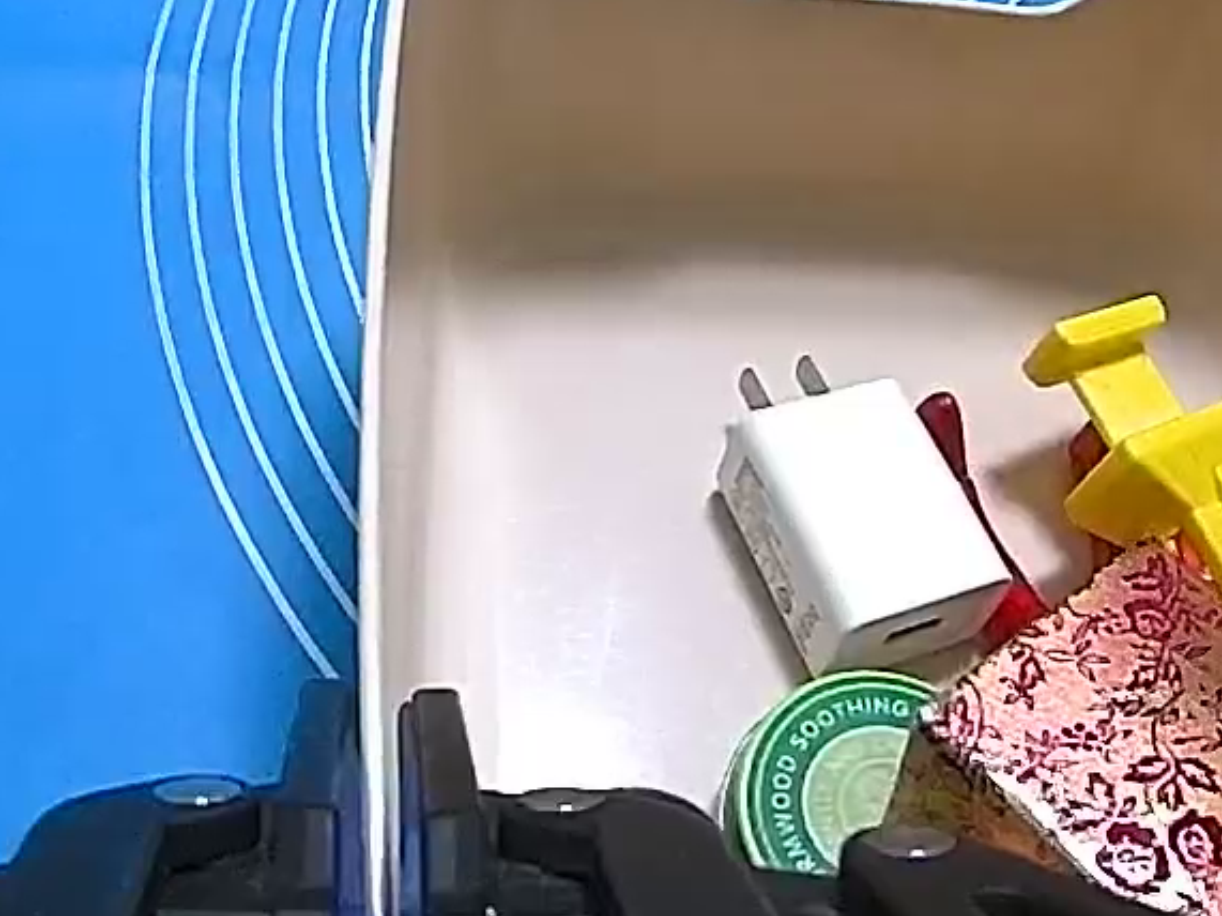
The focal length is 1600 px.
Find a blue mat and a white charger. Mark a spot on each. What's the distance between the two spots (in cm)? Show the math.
Blue mat: at (65, 138), depth ≈ 35.5 cm
White charger: at (852, 525), depth ≈ 26.4 cm
Difference across the image ≈ 17.1 cm
Depth difference = 35.5 - 26.4 = 9.1 cm
Distance = √(difference across the image² + depth difference²) = √(17.1² + 9.1²) = 19.4 cm
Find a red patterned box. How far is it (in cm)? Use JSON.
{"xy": [1175, 762], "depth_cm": 20.1}
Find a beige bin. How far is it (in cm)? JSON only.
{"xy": [812, 138], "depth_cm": 32.2}
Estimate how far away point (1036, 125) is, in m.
0.32
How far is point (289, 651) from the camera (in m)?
0.28
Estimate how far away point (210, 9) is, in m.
0.39
